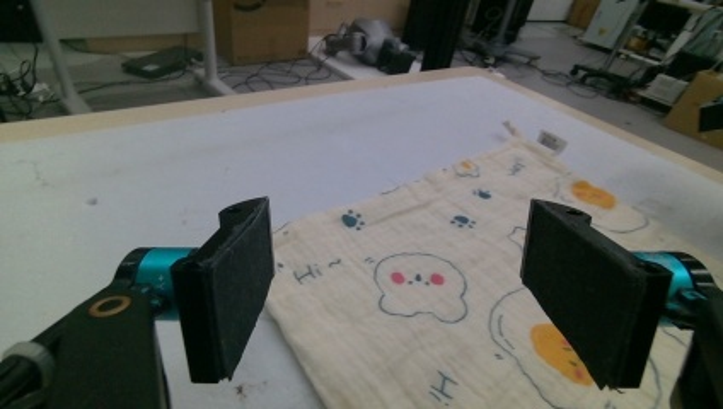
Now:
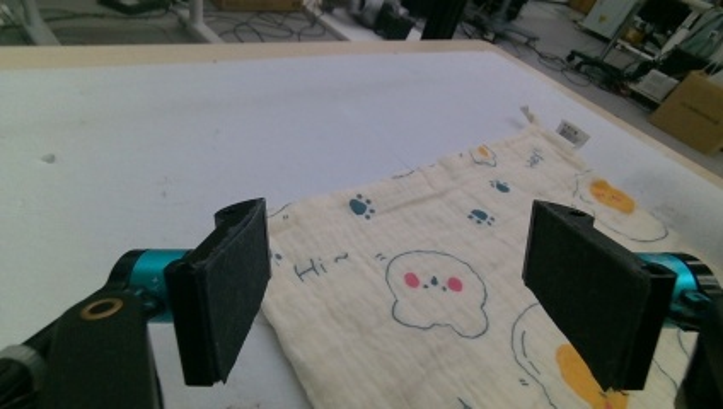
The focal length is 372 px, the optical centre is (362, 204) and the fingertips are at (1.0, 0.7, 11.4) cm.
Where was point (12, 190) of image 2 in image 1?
[65, 228]
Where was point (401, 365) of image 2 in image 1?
[387, 346]
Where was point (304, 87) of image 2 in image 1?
[303, 125]
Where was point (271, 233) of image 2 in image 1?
[274, 245]
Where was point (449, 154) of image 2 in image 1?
[434, 170]
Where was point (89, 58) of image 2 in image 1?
[120, 120]
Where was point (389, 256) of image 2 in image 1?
[377, 259]
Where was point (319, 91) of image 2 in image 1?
[317, 127]
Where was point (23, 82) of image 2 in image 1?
[68, 145]
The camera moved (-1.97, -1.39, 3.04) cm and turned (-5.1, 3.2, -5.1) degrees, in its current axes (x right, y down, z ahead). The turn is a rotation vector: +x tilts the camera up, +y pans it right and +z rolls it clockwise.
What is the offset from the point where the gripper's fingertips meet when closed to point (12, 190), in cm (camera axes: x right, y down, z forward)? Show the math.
Same point in image 1: (65, 228)
Lens distortion: small
Corrected for the turn = (65, 228) rotated by (5.1, -3.2, 5.1) degrees = (29, 166)
Parallax in y = 166 - 190 = -24 px
Pixels from centre = 166 - 204 = -38 px
Depth = (focal length * move down - pixels from centre * move ahead) / parallax = (372 * (-1.39) - (-38) * 3.04) / (-24) = (-517.08 - (-115.52)) / (-24) = -401.56 / (-24) = 16.7 cm
Right of the camera ≈ -15.9 cm
Down from the camera ≈ -0.7 cm
Offset = (right, down, depth) - fingertips = (-15.9, -0.7, 16.7) - (1.0, 0.7, 11.4) = (-16.9, -1.4, 5.3) cm
Between the fingers? no
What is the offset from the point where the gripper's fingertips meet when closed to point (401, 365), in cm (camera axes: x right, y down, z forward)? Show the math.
Same point in image 1: (387, 346)
Lens distortion: small
Corrected for the turn = (387, 346) rotated by (5.1, -3.2, 5.1) degrees = (355, 310)
Parallax in y = 310 - 365 = -55 px
Pixels from centre = 310 - 204 = 106 px
Depth = (focal length * move down - pixels from centre * move ahead) / parallax = (372 * (-1.39) - 106 * 3.04) / (-55) = (-517.08 - 322.24) / (-55) = -839.32 / (-55) = 15.3 cm
Right of the camera = (x - centre x) * depth / focal length = (401 - 362) * 15.3 / 372 = 1.6 cm
Down from the camera = (y - centre y) * depth / focal length = (365 - 204) * 15.3 / 372 = 6.6 cm
Offset = (right, down, depth) - fingertips = (1.6, 6.6, 15.3) - (1.0, 0.7, 11.4) = (0.6, 5.9, 3.9) cm
Between the fingers? no
